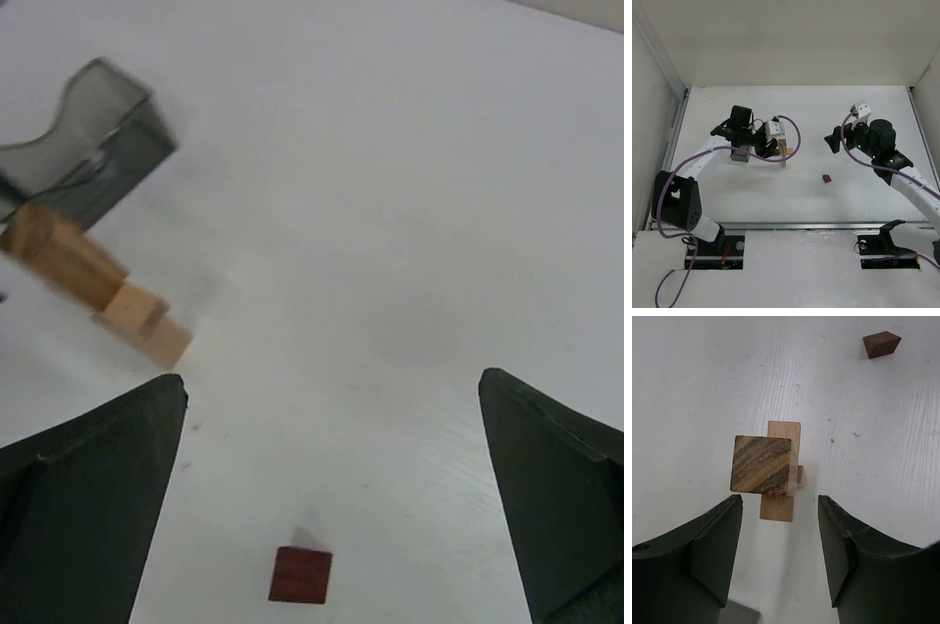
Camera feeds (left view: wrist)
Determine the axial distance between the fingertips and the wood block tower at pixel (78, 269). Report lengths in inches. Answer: That'd be 4.3 in.
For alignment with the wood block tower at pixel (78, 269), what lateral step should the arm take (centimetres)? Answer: About 13.6 cm left, I think.
